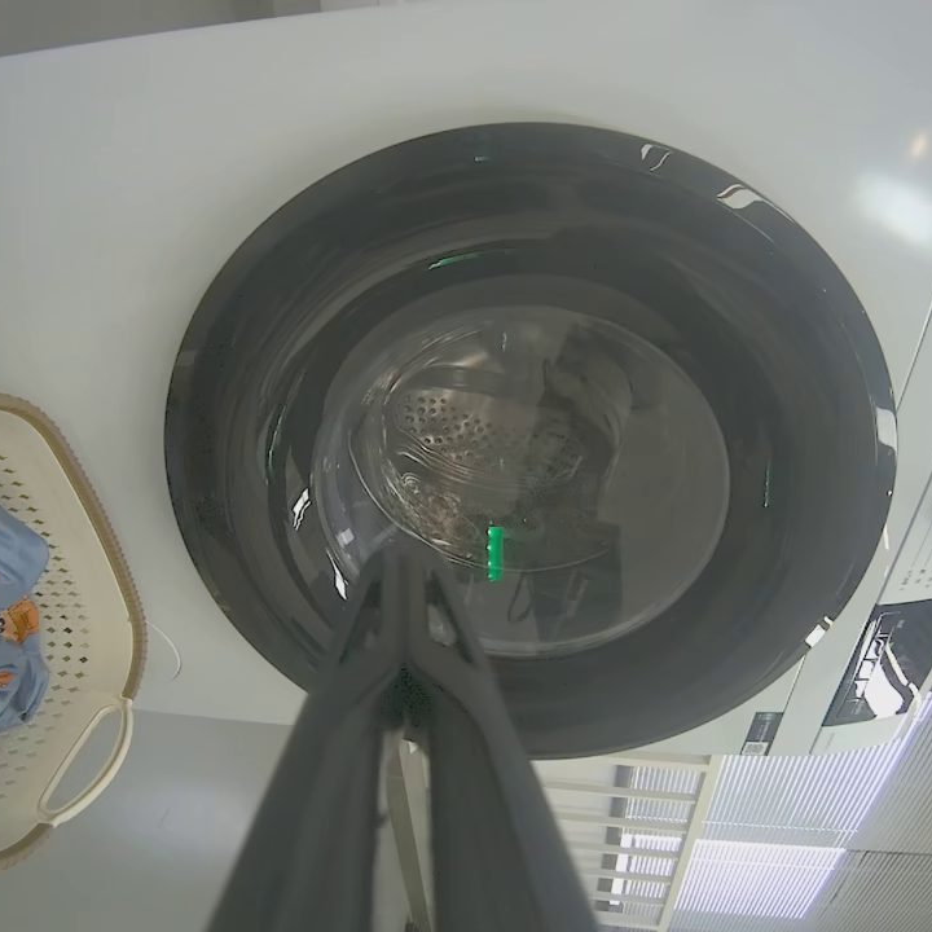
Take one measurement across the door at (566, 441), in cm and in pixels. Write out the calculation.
Actual size ≈ 44.2 cm
Edges: (186, 329), (875, 533)
Apparent size = sqrt((875 - 186)^2 + (533 - 329)^2) = 719 px
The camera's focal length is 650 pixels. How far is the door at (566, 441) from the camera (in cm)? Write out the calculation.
Distance from the camera = focal length * actual size / apparent size = 650 * 44.2 / 719 = 40.0 cm
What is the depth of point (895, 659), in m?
0.506
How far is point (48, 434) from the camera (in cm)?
44.6
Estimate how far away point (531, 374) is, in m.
0.451
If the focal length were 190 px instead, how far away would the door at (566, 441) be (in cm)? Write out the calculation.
Distance from the camera = focal length * actual size / apparent size = 190 * 44.2 / 719 = 11.7 cm
